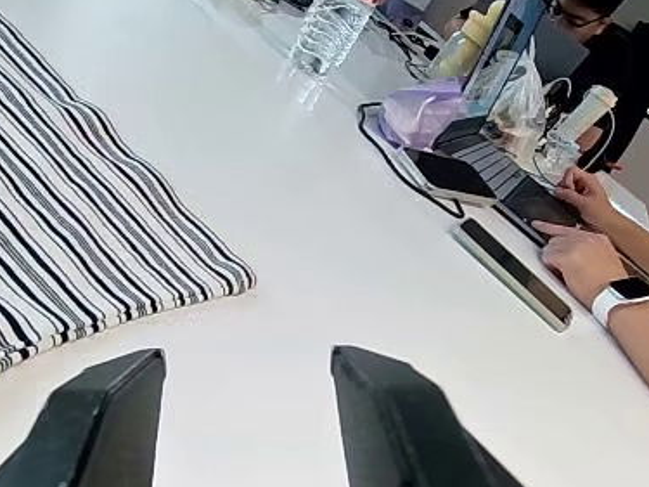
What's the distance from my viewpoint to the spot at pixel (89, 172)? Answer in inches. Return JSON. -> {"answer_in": 11.8}
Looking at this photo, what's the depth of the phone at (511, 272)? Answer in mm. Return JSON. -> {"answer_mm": 555}
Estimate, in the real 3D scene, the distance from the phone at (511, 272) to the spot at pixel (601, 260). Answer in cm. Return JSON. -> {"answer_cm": 17.2}
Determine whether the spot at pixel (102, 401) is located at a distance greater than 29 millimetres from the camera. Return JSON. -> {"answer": true}
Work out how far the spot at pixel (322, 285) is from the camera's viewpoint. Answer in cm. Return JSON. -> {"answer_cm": 35.4}
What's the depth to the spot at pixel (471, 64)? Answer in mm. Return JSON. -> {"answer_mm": 902}
